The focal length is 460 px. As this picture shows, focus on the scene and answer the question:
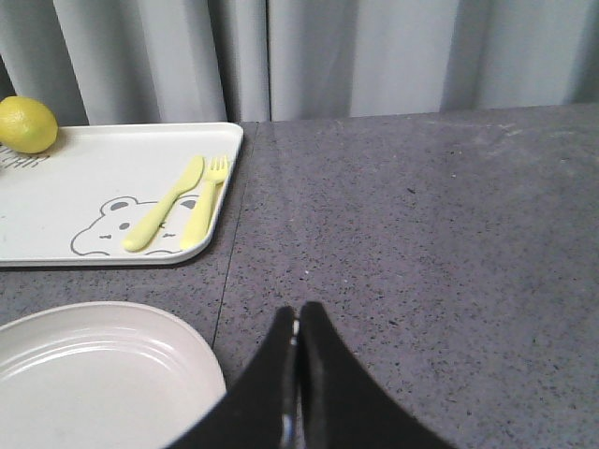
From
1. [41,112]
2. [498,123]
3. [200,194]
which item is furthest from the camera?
[498,123]

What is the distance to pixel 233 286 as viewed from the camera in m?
0.361

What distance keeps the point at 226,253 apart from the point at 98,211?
0.486 feet

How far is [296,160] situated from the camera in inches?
20.85

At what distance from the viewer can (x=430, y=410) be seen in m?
0.266

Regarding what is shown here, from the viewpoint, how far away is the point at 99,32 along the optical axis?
58.1cm

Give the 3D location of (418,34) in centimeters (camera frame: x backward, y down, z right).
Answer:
(-57.5, -22.2, 15.1)

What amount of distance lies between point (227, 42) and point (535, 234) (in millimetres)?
420

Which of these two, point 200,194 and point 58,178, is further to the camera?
point 58,178

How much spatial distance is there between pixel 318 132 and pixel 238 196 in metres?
0.174

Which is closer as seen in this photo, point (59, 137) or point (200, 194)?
point (200, 194)

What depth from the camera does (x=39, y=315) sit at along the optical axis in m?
0.310

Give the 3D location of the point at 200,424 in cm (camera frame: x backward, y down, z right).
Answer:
(-6.8, 3.1, -1.4)

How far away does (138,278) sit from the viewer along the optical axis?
37.5 cm

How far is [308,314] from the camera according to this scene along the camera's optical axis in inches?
4.17

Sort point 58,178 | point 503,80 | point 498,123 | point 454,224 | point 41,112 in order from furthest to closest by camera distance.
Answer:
1. point 503,80
2. point 498,123
3. point 41,112
4. point 58,178
5. point 454,224

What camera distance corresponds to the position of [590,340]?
11.84 inches

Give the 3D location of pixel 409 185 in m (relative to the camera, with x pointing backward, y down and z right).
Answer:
(-0.472, -0.029, 0.115)

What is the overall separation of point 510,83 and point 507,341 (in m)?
0.437

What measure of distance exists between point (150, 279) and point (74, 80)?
0.402 m

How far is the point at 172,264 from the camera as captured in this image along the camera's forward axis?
387 mm

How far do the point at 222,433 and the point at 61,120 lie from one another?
686mm
